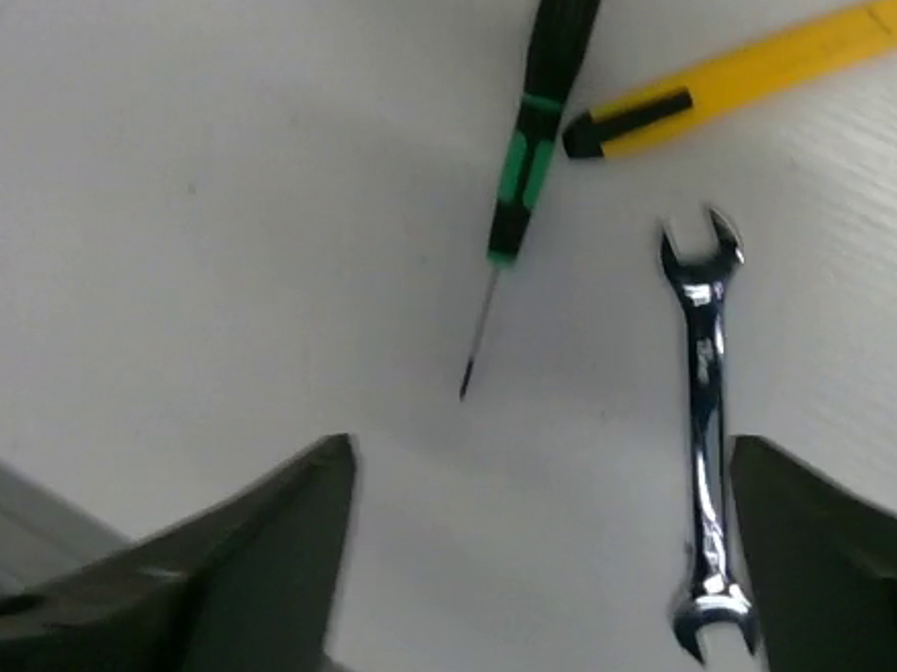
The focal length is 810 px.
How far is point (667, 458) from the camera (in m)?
0.257
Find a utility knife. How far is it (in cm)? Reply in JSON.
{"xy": [765, 66], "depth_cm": 21.9}
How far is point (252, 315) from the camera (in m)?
0.280
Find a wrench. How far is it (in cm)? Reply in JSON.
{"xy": [703, 423], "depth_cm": 25.1}
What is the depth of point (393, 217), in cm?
25.9
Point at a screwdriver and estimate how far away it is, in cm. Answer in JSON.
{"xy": [544, 117], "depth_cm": 22.9}
